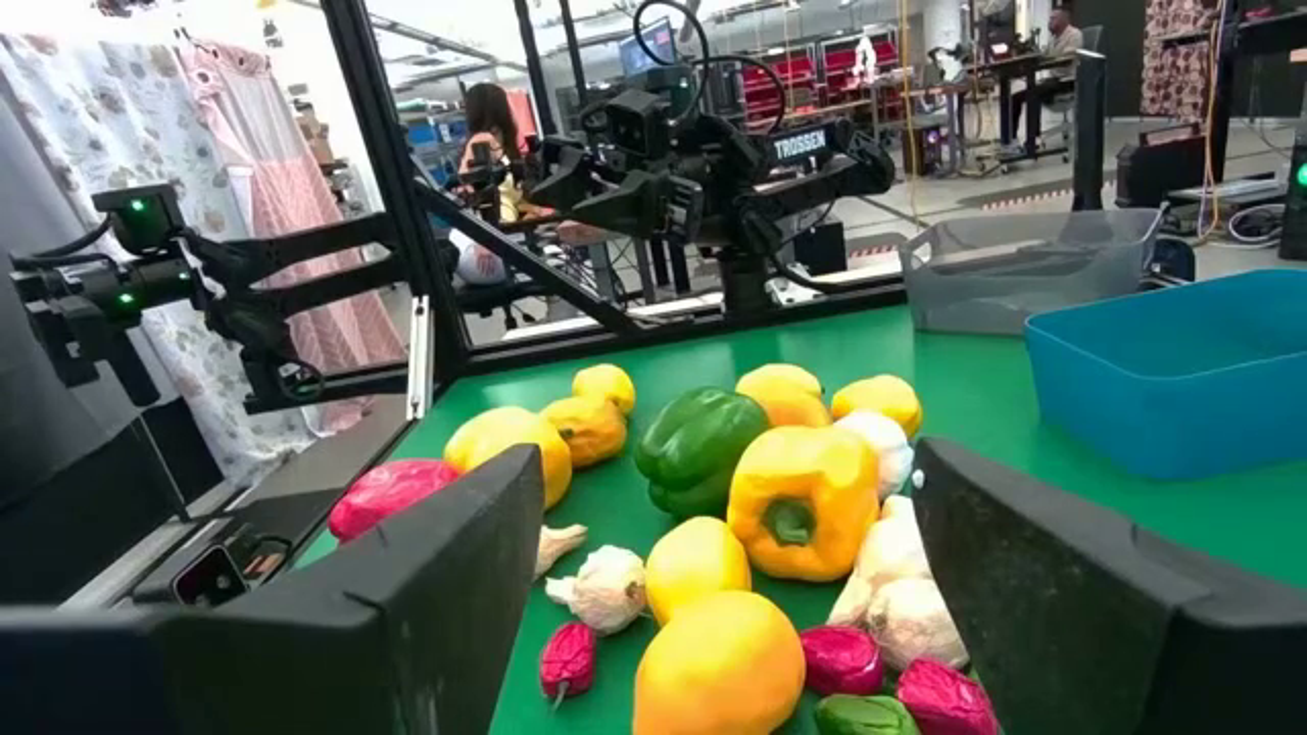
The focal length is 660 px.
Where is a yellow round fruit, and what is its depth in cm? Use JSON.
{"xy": [719, 676], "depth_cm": 23.6}
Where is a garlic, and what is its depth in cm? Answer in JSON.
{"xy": [601, 593], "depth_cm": 32.0}
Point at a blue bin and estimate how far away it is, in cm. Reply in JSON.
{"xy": [1191, 337], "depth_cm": 45.0}
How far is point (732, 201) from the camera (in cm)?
69.8
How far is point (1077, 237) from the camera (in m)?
0.624
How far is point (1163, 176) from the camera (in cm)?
342.7
